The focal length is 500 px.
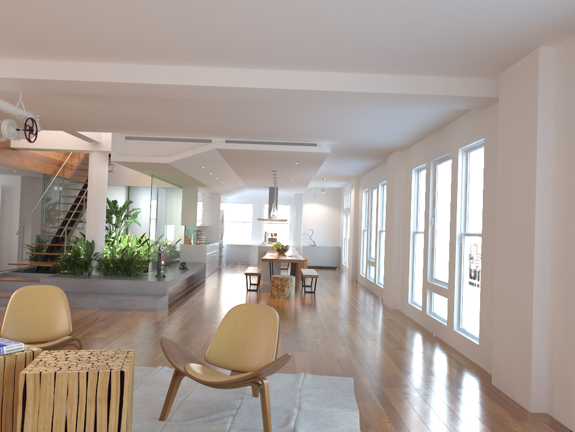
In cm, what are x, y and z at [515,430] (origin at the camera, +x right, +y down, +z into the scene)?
(157, 147, 343)

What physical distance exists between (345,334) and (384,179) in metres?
4.53

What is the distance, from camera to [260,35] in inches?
150

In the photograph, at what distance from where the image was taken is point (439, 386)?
435 cm

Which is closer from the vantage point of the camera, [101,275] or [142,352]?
[142,352]

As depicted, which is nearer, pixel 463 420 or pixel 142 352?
pixel 463 420

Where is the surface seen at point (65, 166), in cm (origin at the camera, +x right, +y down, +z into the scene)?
(-495, -111, 1111)

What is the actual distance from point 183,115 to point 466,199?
11.9 ft

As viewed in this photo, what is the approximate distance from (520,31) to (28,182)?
1203cm

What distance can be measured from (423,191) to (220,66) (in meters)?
4.23

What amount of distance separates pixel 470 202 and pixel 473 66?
189cm

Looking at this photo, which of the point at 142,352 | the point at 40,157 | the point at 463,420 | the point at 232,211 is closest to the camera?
the point at 463,420

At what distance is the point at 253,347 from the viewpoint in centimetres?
367

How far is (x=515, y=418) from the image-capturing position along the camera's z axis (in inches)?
144

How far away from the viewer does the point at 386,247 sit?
29.7 feet

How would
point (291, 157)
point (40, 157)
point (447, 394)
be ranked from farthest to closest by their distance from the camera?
point (40, 157), point (291, 157), point (447, 394)

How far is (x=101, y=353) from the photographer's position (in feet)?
10.1

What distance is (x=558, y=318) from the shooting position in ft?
12.1

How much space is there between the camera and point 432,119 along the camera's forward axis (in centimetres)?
605

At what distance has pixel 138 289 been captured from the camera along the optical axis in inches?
323

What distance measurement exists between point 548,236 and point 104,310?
607 centimetres

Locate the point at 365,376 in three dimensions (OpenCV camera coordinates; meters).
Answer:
(0.71, 1.47, 4.58)

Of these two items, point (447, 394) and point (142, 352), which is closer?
point (447, 394)
